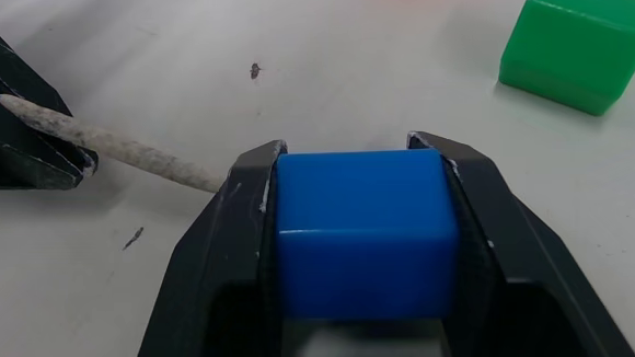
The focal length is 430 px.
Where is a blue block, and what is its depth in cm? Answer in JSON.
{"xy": [368, 226], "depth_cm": 6.6}
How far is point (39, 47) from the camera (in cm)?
16.6
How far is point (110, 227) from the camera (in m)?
0.10
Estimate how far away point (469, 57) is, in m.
0.14
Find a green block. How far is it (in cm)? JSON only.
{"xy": [582, 34], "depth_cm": 10.8}
